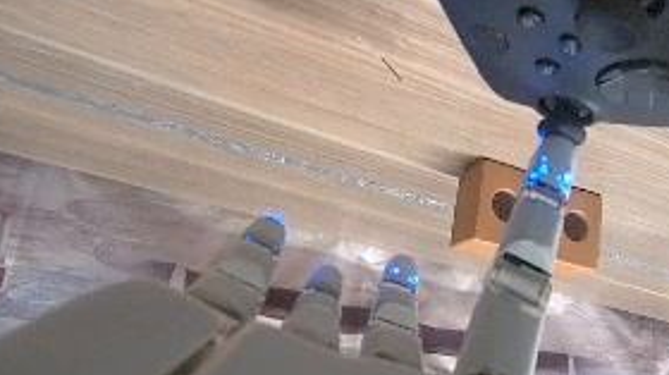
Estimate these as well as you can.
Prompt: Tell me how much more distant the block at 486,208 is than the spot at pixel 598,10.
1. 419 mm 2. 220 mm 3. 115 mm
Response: 2.

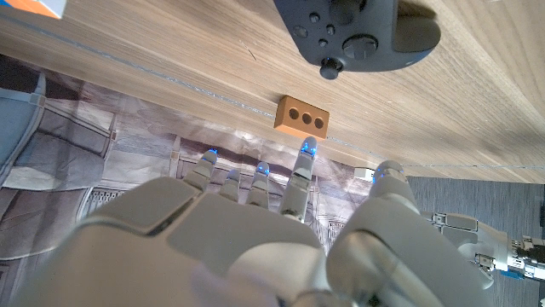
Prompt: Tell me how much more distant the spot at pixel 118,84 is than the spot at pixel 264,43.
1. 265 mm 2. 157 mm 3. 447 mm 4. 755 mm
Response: 1.

